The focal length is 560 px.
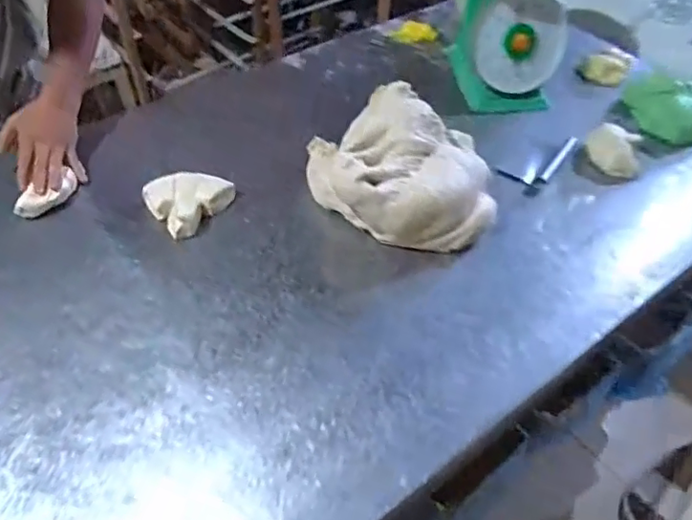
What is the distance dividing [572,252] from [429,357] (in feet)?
1.04

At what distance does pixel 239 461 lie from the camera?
0.68 metres

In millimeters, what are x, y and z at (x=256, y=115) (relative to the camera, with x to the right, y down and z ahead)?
(-177, -287, 1103)

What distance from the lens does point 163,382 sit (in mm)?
743

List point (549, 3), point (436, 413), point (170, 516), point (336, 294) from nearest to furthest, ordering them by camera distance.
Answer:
point (170, 516)
point (436, 413)
point (336, 294)
point (549, 3)

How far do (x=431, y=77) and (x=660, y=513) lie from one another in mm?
1217

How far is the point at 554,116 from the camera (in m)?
1.15

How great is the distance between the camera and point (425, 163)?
0.85 metres

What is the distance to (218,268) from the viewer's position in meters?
0.85

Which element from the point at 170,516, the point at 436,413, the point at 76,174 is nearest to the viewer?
the point at 170,516

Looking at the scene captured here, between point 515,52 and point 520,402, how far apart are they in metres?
0.70

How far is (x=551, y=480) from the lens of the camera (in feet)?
4.71

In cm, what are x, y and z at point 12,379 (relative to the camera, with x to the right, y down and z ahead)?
(-43.4, 15.5, 72.5)

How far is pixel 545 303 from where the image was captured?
0.84m

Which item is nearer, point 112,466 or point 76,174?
point 112,466

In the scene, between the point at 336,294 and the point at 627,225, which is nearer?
the point at 336,294

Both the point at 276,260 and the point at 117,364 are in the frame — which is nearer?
the point at 117,364

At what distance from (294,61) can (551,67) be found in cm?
52.8

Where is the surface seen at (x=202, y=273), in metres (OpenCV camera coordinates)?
(-0.219, 0.021, 0.846)

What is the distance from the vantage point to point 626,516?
4.637ft

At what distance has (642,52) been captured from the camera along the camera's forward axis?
1337mm

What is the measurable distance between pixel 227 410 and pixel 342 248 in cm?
31.2

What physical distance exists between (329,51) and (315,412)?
2.692 feet
